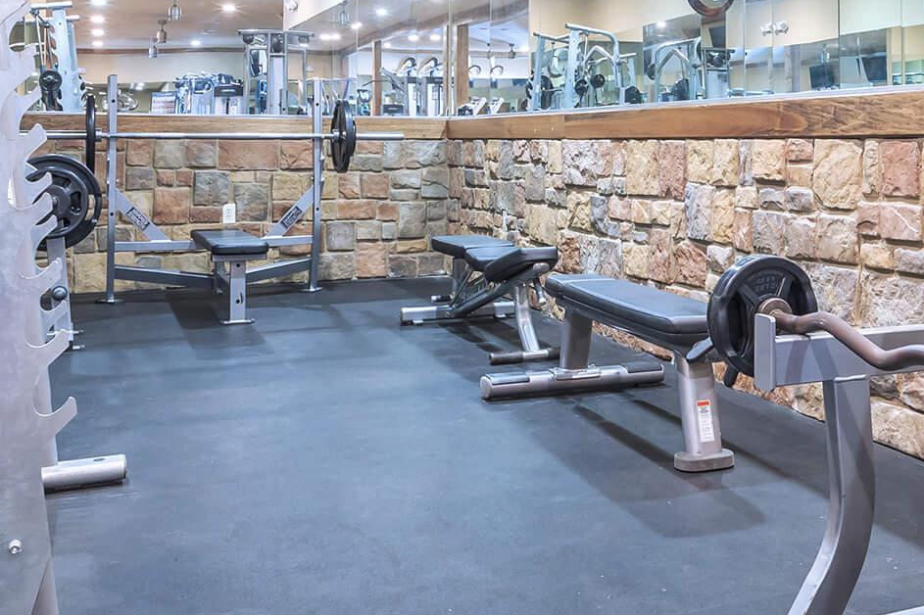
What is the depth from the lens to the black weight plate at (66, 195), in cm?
373.2
